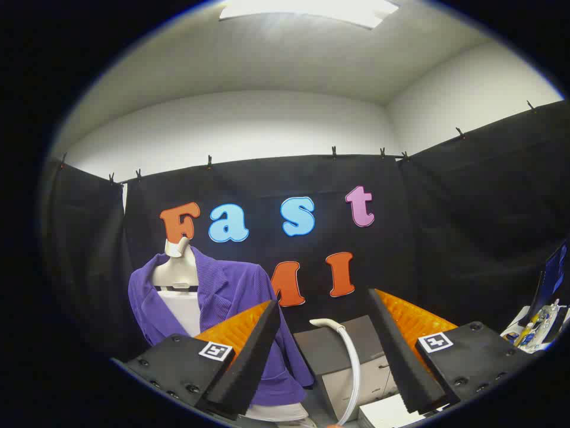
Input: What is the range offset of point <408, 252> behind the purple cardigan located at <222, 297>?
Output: 30.0 inches
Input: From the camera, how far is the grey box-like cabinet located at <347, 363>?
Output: 16.1 inches
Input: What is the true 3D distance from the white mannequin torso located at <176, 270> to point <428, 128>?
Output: 98.3 inches
